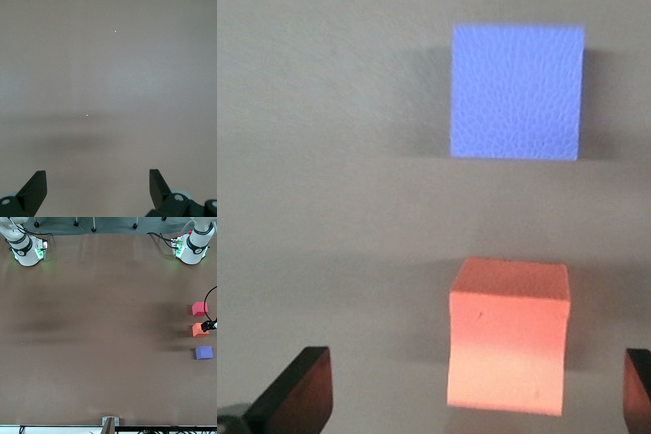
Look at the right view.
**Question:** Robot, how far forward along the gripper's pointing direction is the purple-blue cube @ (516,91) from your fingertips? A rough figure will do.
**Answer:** approx. 8 centimeters

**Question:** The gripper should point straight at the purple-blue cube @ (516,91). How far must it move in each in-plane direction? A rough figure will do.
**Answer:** right: 1 centimeter, up: 10 centimeters

